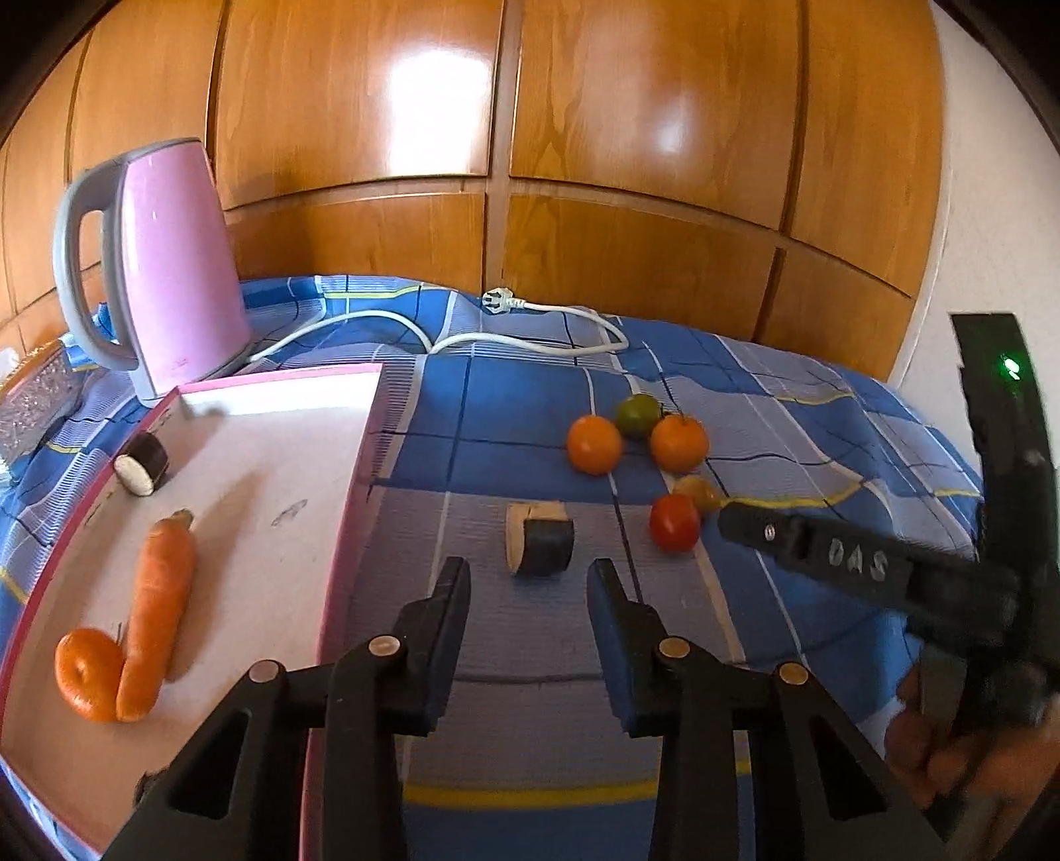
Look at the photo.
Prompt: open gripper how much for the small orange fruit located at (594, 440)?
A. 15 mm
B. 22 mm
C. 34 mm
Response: C. 34 mm

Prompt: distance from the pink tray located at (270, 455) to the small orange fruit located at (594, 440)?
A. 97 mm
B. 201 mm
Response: B. 201 mm

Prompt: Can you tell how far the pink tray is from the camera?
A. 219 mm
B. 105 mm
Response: A. 219 mm

